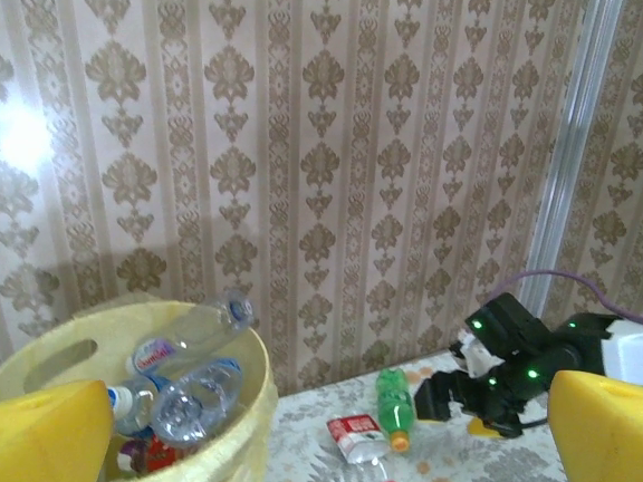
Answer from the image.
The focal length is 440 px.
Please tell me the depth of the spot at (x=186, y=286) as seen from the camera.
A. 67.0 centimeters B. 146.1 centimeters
A
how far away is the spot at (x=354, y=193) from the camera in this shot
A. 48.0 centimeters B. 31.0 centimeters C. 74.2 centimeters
C
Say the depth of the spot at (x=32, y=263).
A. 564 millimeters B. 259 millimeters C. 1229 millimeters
A
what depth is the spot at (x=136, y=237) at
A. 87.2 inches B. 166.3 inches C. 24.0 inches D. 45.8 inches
C
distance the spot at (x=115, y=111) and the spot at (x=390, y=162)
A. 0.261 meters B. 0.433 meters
B
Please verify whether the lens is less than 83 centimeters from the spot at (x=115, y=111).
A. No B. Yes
B
